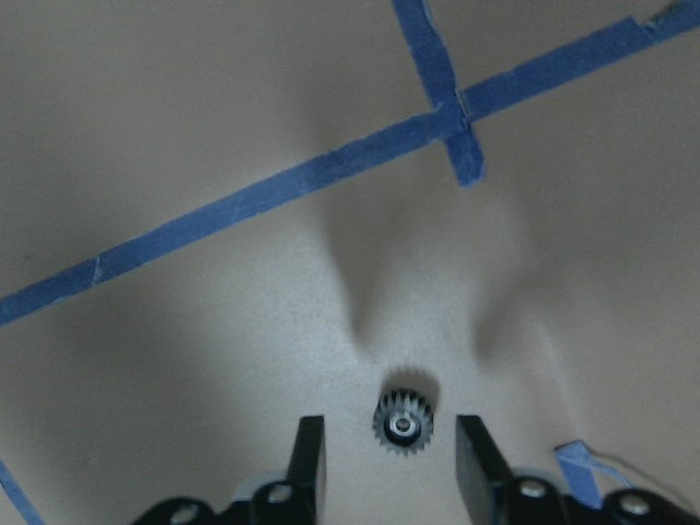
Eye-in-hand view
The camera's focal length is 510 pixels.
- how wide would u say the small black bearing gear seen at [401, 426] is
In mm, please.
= 22
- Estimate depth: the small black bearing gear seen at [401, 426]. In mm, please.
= 189
